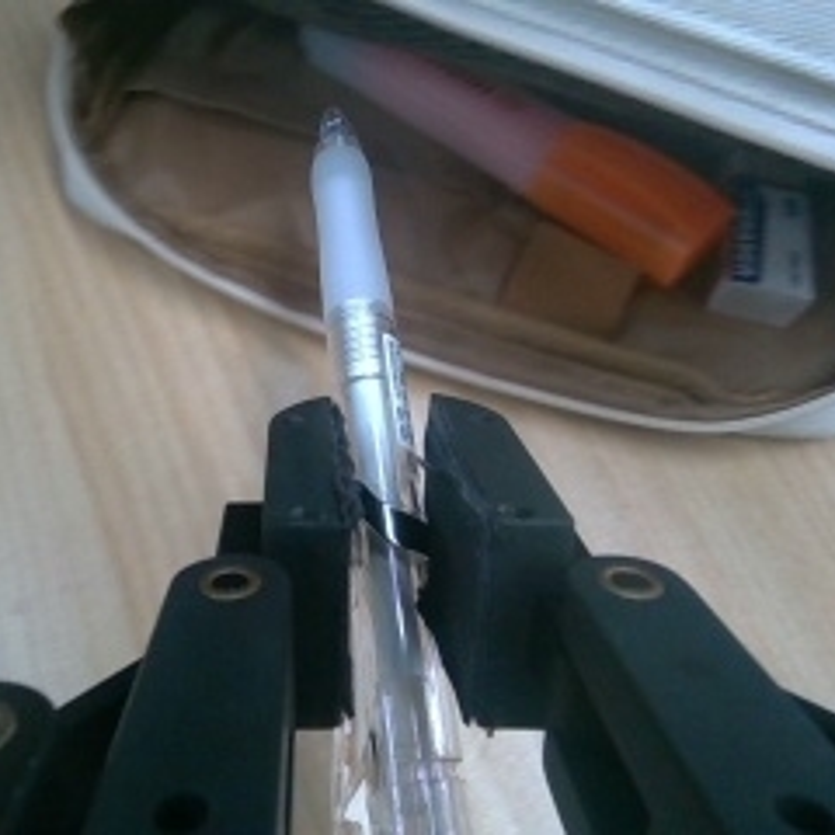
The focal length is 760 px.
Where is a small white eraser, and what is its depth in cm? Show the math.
Location: (774, 245)
Endpoints: (728, 244), (813, 264)
Apparent size = sqrt((813 - 728)**2 + (264 - 244)**2) = 87 px
Real size ~ 2.0 cm
Depth = focal length * real size / apparent size = 760 * 2.0 / 87 = 17.5 cm
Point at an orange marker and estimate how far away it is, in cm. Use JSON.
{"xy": [589, 172], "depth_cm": 16.9}
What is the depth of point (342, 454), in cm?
8.9
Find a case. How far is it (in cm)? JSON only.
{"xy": [485, 262], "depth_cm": 18.4}
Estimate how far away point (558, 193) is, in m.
0.173
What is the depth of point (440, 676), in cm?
8.4
